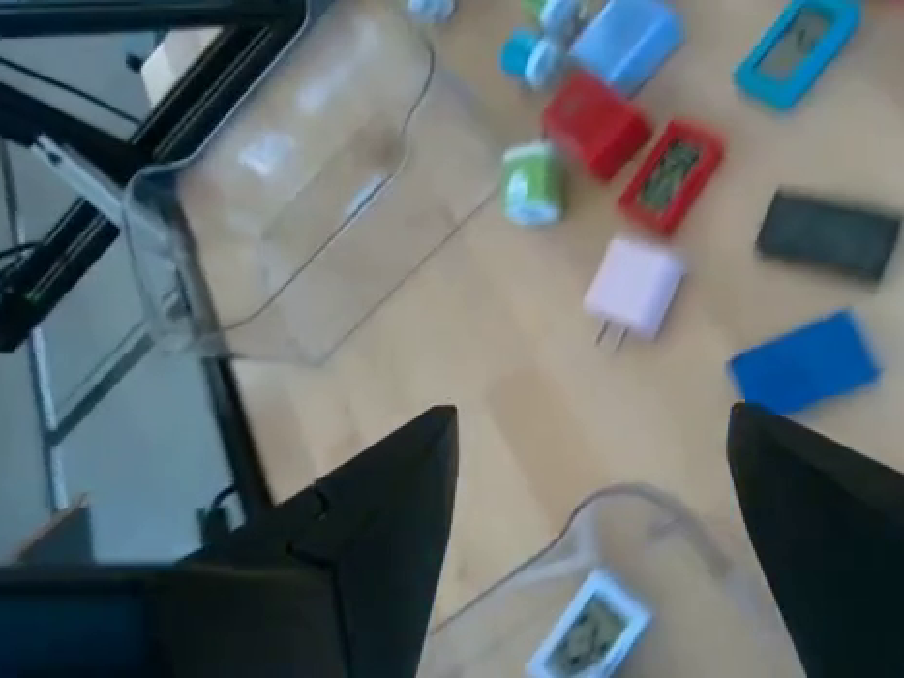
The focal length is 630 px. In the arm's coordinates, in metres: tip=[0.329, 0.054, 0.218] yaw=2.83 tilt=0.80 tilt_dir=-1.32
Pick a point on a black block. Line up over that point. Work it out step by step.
Black block: at (827, 233)
Going straight down, the gripper lands at: (793, 486)
Offset right in the image ≈ 0.032 m
Offset up in the image ≈ 0.120 m
Image right, in the arm's axes = (cos(yaw), sin(yaw)) = (cos(2.83), sin(2.83)) = (-0.952, 0.307)
Image up, in the arm's axes = (-sin(yaw), cos(yaw)) = (-0.307, -0.952)
Move = offset right · image right + offset up · image up = 0.032 · (-0.952, 0.307) + 0.120 · (-0.307, -0.952) = (-0.067, -0.104) m
Target = tip + move = (0.329, 0.054) + (-0.067, -0.104) = (0.262, -0.050) m
Length of the move = √((-0.067)² + (-0.104)²) = 0.124 m
Lined up before the move (within 0.02 m)? 0.124 ≥ 0.02, so no
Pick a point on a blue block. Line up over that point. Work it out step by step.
Blue block: at (806, 361)
Going straight down, the gripper lands at: (793, 486)
Offset right in the image ≈ 0.014 m
Offset up in the image ≈ 0.058 m
Image right, in the arm's axes = (cos(yaw), sin(yaw)) = (cos(2.83), sin(2.83)) = (-0.952, 0.307)
Image up, in the arm's axes = (-sin(yaw), cos(yaw)) = (-0.307, -0.952)
Move = offset right · image right + offset up · image up = 0.014 · (-0.952, 0.307) + 0.058 · (-0.307, -0.952) = (-0.031, -0.051) m
Target = tip + move = (0.329, 0.054) + (-0.031, -0.051) = (0.298, 0.003) m
Length of the move = √((-0.031)² + (-0.051)²) = 0.060 m
Lined up before the move (within 0.02 m)? 0.060 ≥ 0.02, so no
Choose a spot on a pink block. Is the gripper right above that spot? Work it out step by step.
Pink block: at (635, 287)
Going straight down, the gripper lands at: (793, 486)
Offset right in the image ≈ -0.065 m
Offset up in the image ≈ 0.105 m
Image right, in the arm's axes = (cos(yaw), sin(yaw)) = (cos(2.83), sin(2.83)) = (-0.952, 0.307)
Image up, in the arm's axes = (-sin(yaw), cos(yaw)) = (-0.307, -0.952)
Move = offset right · image right + offset up · image up = -0.065 · (-0.952, 0.307) + 0.105 · (-0.307, -0.952) = (0.030, -0.120) m
Target = tip + move = (0.329, 0.054) + (0.030, -0.120) = (0.359, -0.066) m
Length of the move = √(0.030² + (-0.120)²) = 0.124 m
Lined up (within 0.02 m)? 0.124 ≥ 0.02, so no
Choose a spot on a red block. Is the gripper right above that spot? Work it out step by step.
Red block: at (597, 124)
Going straight down, the gripper lands at: (793, 486)
Offset right in the image ≈ -0.084 m
Offset up in the image ≈ 0.211 m
Image right, in the arm's axes = (cos(yaw), sin(yaw)) = (cos(2.83), sin(2.83)) = (-0.952, 0.307)
Image up, in the arm's axes = (-sin(yaw), cos(yaw)) = (-0.307, -0.952)
Move = offset right · image right + offset up · image up = -0.084 · (-0.952, 0.307) + 0.211 · (-0.307, -0.952) = (0.015, -0.227) m
Target = tip + move = (0.329, 0.054) + (0.015, -0.227) = (0.344, -0.173) m
Length of the move = √(0.015² + (-0.227)²) = 0.227 m
Lined up (within 0.02 m)? 0.227 ≥ 0.02, so no
